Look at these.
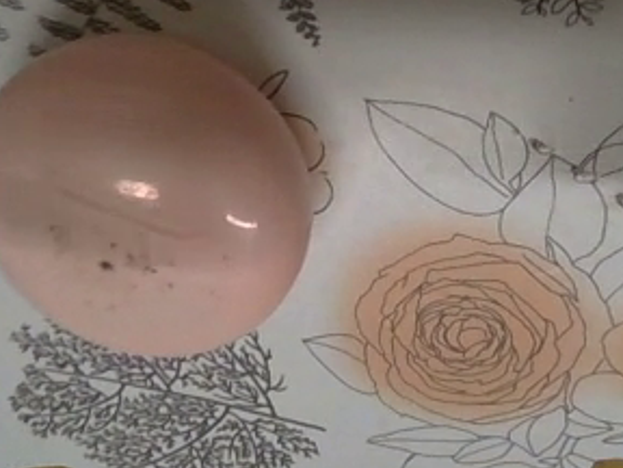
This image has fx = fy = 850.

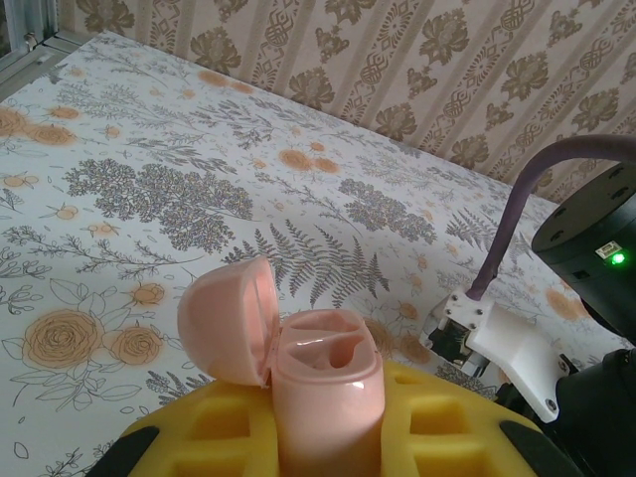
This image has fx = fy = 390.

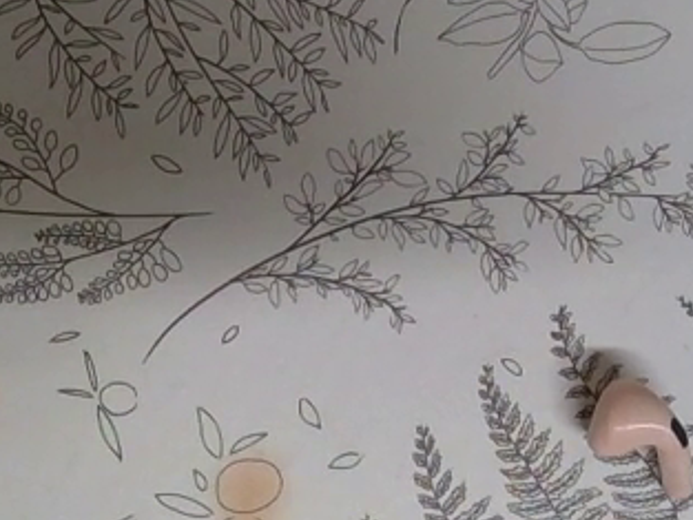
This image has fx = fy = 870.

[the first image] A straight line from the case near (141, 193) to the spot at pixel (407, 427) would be 70 millimeters long.
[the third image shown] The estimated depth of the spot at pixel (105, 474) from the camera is 158 millimeters.
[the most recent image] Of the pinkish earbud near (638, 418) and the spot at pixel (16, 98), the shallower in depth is the spot at pixel (16, 98).
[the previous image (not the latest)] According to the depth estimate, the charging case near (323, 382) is 61 millimeters from the camera.
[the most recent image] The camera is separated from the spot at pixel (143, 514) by 161 millimeters.
